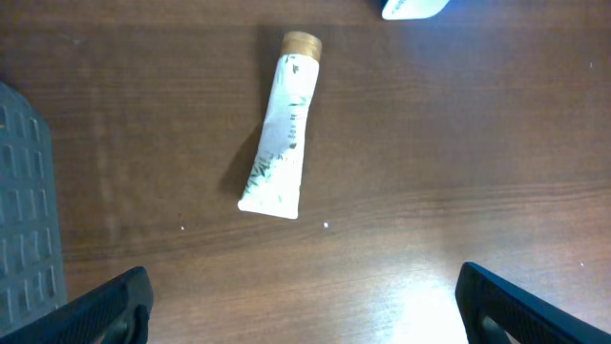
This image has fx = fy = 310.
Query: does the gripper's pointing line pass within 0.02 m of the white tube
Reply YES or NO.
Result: NO.
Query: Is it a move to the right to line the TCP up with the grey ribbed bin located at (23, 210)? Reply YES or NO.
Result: NO.
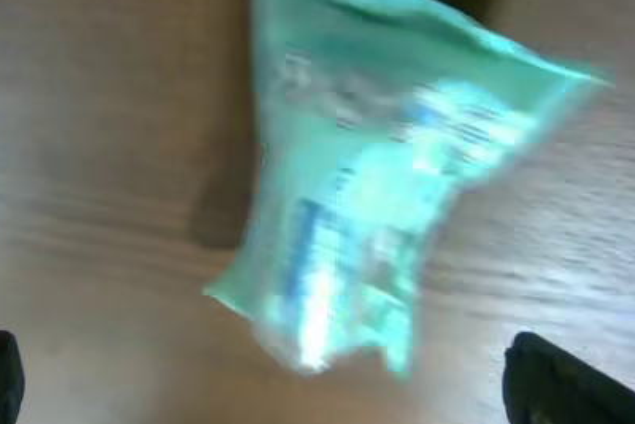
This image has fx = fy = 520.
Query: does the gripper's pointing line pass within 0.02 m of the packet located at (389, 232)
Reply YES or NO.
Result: NO.
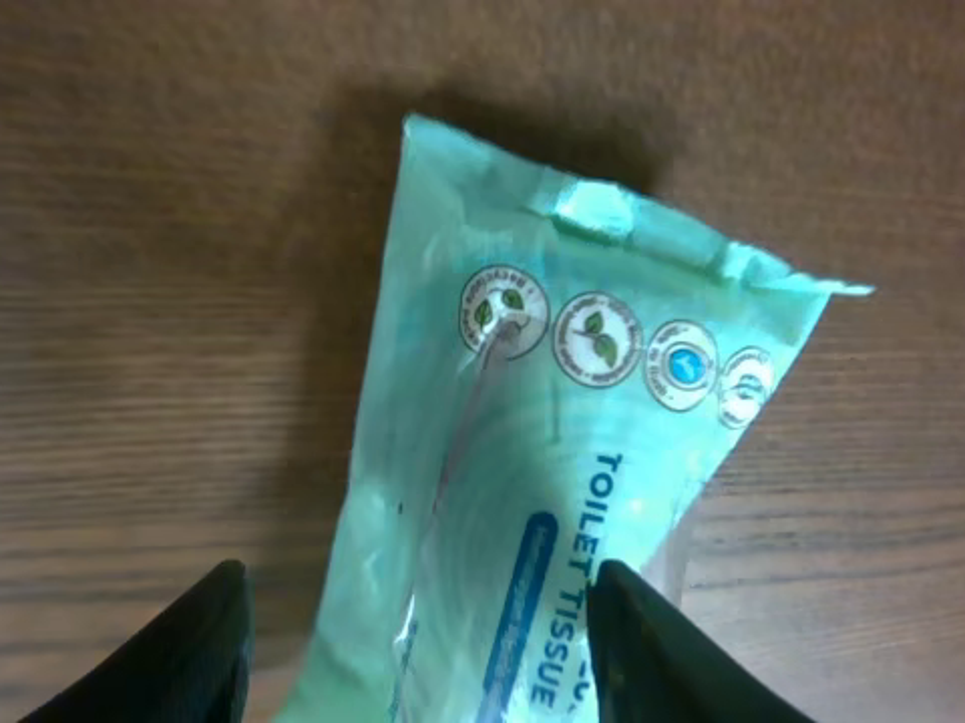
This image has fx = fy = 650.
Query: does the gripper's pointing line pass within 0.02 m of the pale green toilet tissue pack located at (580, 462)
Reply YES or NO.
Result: NO.
